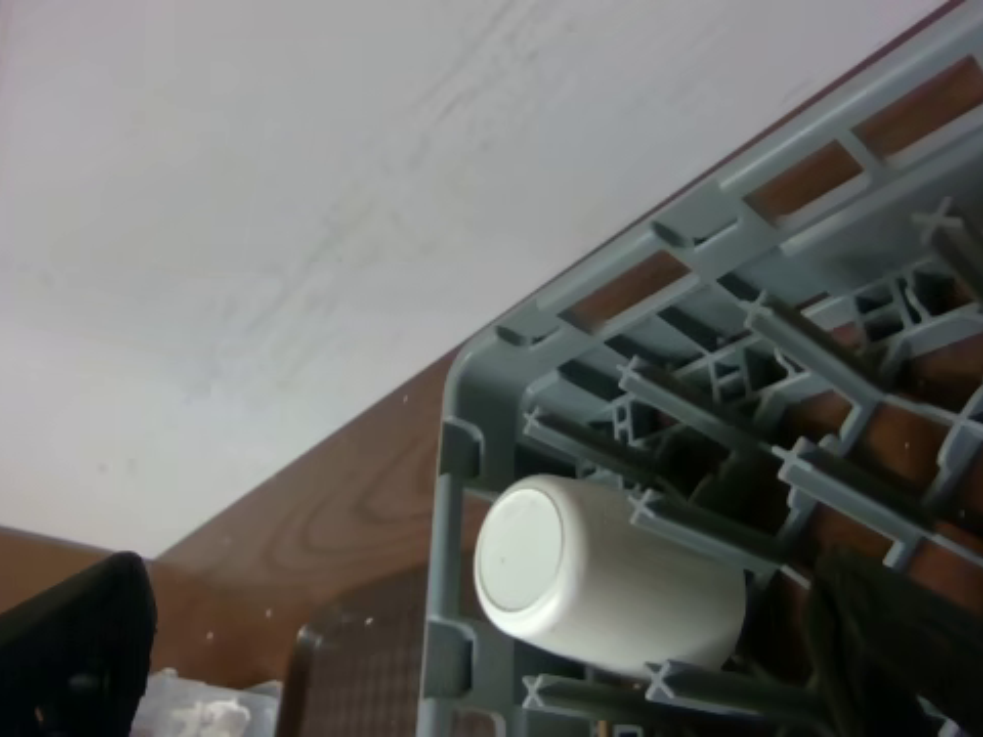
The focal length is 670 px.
The cup @ <607, 584> is roughly 5.5 centimetres across.
The camera is separated from the cup @ <607, 584> by 21.8 centimetres.
At full length, the cup @ <607, 584> measures close to 10.3 centimetres.
